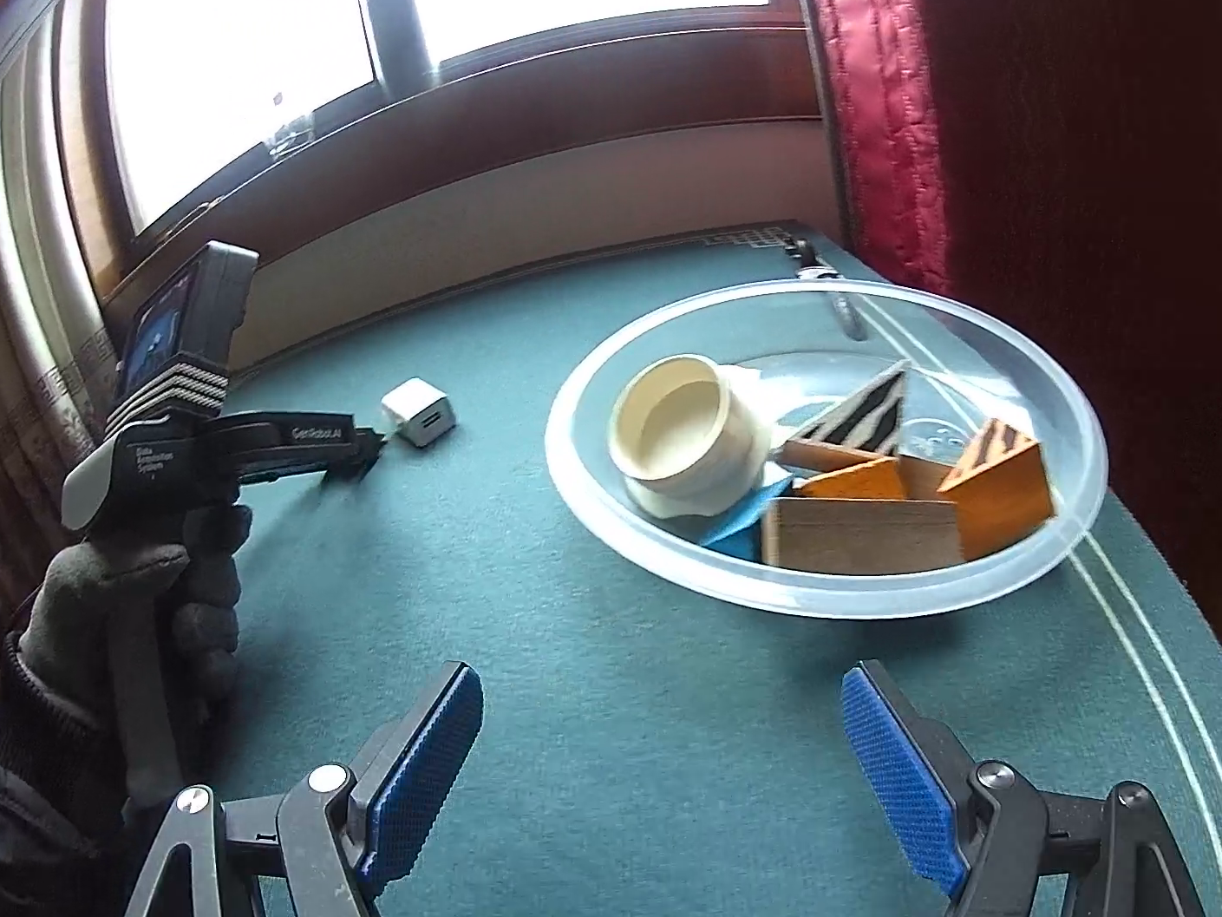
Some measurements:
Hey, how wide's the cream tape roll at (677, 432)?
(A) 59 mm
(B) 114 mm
A
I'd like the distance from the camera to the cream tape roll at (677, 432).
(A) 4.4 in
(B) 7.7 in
B
